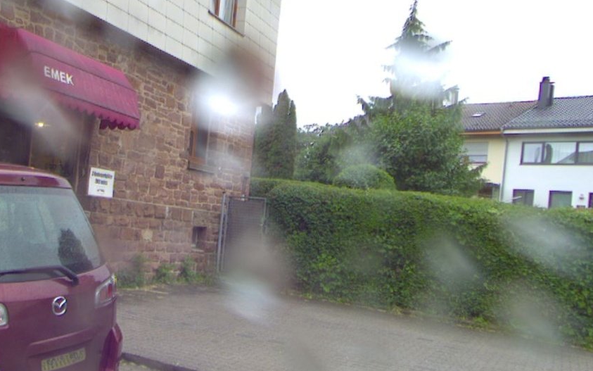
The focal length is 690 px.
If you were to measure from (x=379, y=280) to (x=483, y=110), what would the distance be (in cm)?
3821

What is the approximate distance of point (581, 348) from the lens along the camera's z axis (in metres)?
11.4

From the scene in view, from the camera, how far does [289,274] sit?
13.3 meters

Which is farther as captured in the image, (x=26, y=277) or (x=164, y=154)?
(x=164, y=154)

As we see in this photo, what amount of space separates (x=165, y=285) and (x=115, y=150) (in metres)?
2.63

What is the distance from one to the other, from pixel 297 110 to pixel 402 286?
28.8 m

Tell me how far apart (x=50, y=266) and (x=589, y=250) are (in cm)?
1034

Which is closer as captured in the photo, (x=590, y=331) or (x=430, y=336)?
(x=430, y=336)

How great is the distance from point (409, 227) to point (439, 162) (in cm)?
732

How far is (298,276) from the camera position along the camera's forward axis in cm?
1321

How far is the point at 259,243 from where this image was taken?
13.7 metres

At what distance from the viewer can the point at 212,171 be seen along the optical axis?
13.7 metres

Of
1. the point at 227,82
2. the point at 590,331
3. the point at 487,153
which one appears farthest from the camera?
the point at 487,153

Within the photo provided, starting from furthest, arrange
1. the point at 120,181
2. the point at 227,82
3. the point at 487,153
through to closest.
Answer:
the point at 487,153 → the point at 227,82 → the point at 120,181

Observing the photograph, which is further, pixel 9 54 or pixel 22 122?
pixel 22 122

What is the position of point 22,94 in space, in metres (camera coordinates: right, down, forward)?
(-3.22, -1.04, 7.84)

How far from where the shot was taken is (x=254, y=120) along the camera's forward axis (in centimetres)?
1568

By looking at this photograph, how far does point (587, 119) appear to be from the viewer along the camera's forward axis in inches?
1610

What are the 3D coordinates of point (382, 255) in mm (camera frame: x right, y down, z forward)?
(1497, 1220, 12787)

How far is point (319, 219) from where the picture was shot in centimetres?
1323

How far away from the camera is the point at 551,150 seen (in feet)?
138

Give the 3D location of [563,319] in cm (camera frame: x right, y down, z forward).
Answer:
(417, 207, 1176)

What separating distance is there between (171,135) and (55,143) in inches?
121
